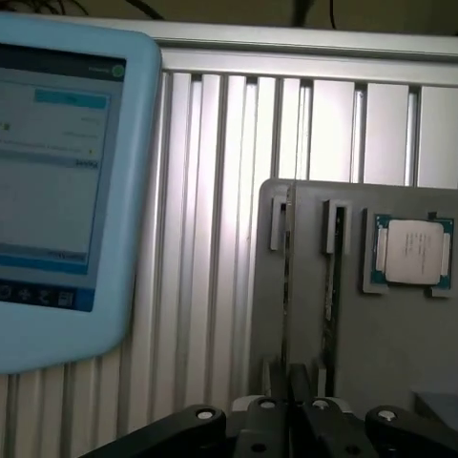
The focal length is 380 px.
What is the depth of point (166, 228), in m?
0.272
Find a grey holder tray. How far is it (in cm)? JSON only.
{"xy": [410, 353], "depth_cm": 26.2}
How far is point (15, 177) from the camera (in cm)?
24.0
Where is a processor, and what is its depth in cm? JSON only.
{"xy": [412, 251], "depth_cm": 24.9}
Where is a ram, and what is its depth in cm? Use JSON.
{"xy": [286, 286], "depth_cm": 26.0}
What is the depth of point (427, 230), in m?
0.250
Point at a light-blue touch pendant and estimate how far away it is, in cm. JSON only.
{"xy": [38, 180], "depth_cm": 24.0}
